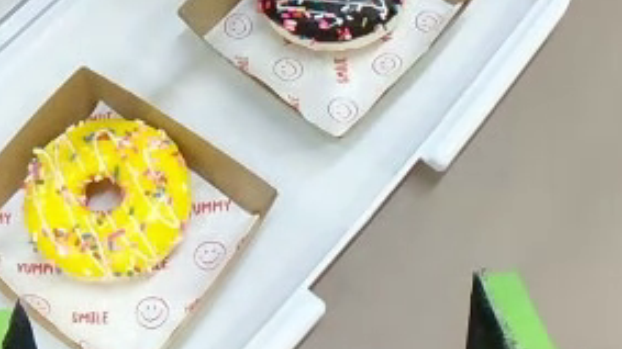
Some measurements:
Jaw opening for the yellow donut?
Close to 0.091 m.
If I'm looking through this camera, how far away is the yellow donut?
I'd say 0.409 m.
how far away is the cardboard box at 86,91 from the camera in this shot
0.462 m from the camera.
